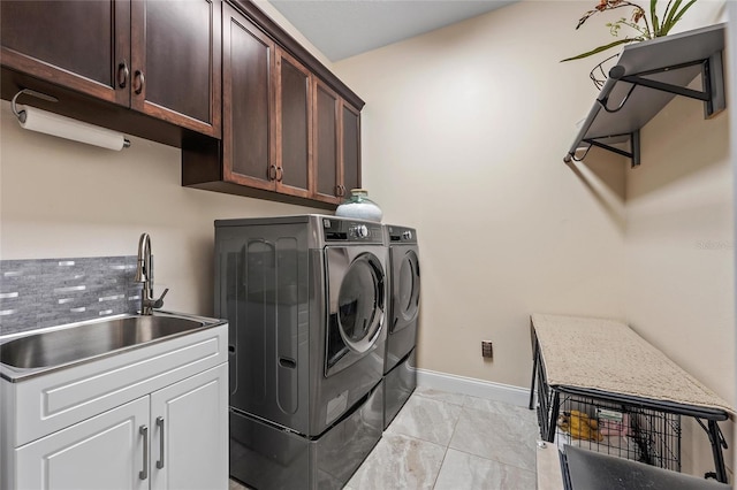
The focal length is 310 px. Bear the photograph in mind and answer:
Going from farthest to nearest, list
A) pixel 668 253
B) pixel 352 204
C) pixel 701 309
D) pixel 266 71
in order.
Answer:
pixel 352 204, pixel 266 71, pixel 668 253, pixel 701 309

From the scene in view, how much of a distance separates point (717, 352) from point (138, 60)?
2.33 m

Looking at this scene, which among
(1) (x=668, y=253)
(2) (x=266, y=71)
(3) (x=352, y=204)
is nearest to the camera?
(1) (x=668, y=253)

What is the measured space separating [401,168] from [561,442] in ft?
7.04

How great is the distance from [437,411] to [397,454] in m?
0.57

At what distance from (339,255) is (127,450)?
961mm

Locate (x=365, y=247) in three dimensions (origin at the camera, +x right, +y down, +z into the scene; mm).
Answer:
(-16, 16, 1684)

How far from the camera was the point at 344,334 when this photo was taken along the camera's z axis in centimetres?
151

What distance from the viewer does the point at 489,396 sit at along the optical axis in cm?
239

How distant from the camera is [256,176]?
170cm

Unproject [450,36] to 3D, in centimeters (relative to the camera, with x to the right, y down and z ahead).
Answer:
(67, -171, 254)

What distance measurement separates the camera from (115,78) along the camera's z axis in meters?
1.10

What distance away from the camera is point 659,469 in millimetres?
849

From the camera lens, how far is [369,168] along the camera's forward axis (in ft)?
9.36

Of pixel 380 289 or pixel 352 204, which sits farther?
pixel 352 204

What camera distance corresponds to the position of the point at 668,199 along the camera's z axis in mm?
1480

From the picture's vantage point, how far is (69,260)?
124 centimetres

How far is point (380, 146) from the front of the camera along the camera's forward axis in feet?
9.21

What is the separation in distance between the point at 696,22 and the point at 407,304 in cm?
199

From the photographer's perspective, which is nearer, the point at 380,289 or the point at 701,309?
the point at 701,309

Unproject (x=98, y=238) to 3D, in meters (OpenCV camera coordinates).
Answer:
(-1.16, -0.03, 1.33)

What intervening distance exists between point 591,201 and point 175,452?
266 cm
